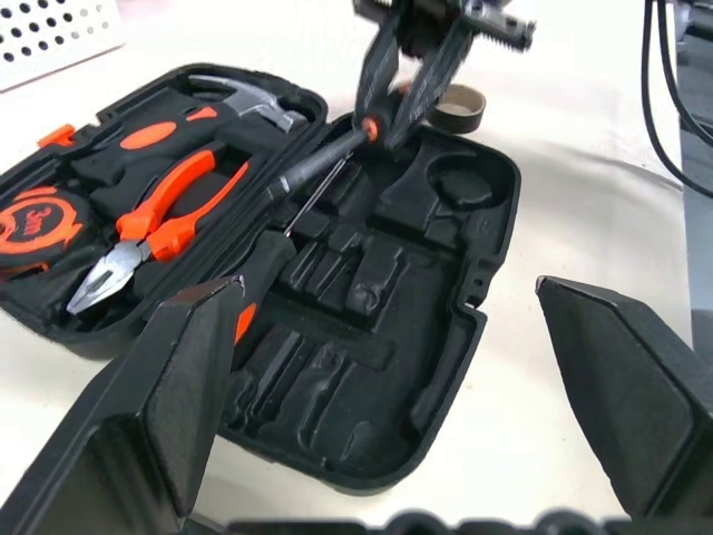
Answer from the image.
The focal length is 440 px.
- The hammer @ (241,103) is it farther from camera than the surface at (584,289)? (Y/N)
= Y
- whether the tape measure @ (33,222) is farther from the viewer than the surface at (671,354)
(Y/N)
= Y
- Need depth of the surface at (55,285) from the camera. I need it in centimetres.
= 21.6
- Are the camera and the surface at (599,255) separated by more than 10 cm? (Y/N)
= Y
